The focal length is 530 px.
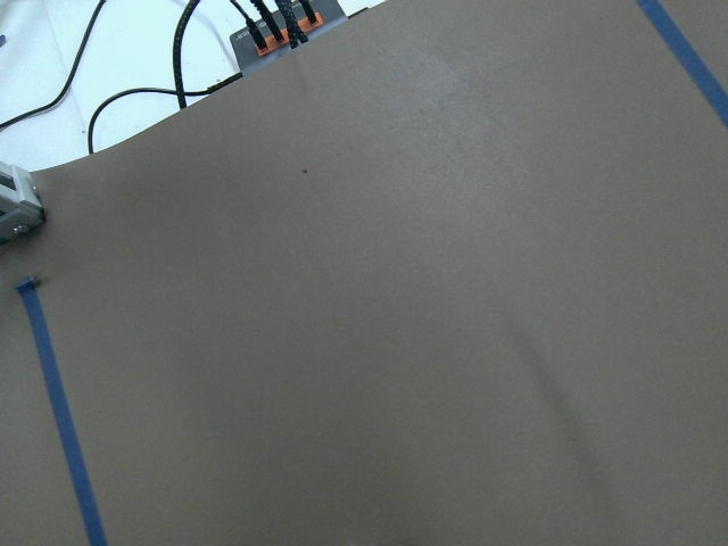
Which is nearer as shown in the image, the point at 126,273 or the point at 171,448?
the point at 171,448

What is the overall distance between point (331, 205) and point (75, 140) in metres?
0.31

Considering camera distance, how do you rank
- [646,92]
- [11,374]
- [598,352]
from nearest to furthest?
[598,352] < [646,92] < [11,374]

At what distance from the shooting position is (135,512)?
0.927ft

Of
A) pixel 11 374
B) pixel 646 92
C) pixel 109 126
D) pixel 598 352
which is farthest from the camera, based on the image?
pixel 109 126

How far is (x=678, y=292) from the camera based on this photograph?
26.1 cm

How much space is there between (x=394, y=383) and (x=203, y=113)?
205 mm

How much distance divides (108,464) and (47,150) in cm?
32.1

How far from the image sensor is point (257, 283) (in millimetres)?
300

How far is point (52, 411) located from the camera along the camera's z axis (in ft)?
0.99

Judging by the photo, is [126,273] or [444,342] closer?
[444,342]

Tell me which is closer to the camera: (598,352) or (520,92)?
(598,352)

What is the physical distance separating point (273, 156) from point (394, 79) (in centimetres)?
8.5

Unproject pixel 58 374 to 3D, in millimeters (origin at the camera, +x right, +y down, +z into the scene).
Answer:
(-179, 60, 307)

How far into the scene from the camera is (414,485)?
0.859 ft

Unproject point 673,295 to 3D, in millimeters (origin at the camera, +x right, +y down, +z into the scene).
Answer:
(153, 12, 261)

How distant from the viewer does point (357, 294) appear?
28.9 cm

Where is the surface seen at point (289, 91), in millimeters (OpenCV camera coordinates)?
(-47, -111, 324)

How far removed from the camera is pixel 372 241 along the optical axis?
0.29 metres

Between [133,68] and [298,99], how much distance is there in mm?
244

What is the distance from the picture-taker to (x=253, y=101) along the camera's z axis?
326 mm

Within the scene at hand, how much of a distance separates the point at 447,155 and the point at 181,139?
16.5 centimetres

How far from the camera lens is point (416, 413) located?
0.27 meters
